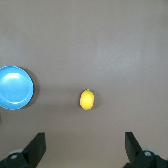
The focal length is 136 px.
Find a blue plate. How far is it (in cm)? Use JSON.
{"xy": [11, 87], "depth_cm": 61.8}
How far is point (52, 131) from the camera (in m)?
0.65
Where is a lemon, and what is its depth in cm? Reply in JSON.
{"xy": [87, 99], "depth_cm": 56.6}
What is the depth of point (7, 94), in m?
0.62
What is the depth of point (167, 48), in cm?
60.7
